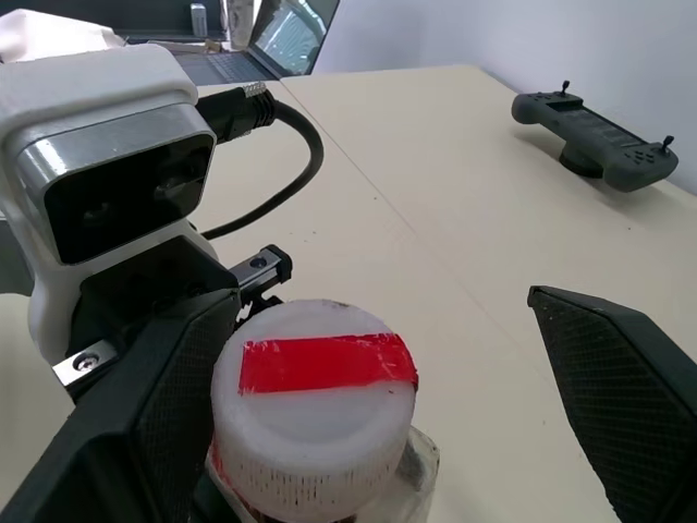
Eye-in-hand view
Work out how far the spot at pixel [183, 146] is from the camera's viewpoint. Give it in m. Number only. 0.104
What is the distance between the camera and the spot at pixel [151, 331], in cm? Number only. 7.4
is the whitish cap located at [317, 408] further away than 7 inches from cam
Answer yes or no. No
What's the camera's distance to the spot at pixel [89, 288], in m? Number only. 0.128
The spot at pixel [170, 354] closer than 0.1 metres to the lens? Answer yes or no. Yes
